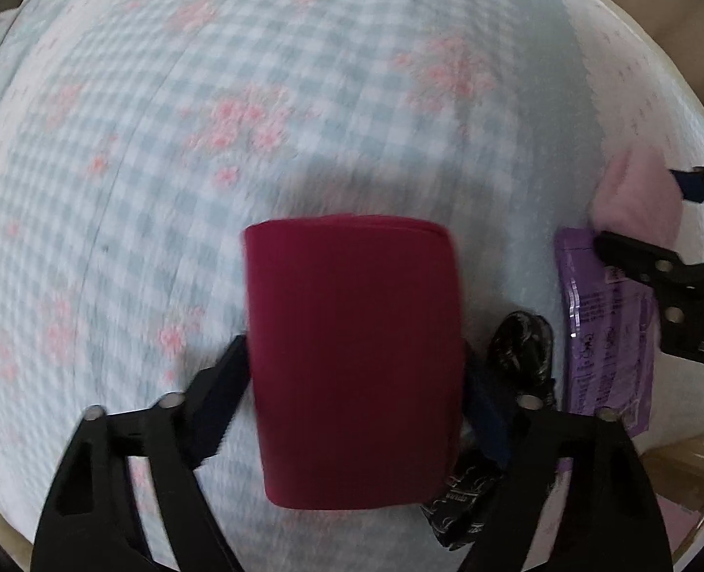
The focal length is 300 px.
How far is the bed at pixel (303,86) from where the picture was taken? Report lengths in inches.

Somewhere near 4.1 in.

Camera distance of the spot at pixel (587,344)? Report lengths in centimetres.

Looks like 10.9 cm.

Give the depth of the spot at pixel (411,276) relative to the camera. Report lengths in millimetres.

80 mm, roughly.

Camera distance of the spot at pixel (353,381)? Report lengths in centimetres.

The camera is 7.6 cm from the spot at pixel (353,381).

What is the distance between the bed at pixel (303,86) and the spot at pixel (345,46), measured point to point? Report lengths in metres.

0.032 m or so.

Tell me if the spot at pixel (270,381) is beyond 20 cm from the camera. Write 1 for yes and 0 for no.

0

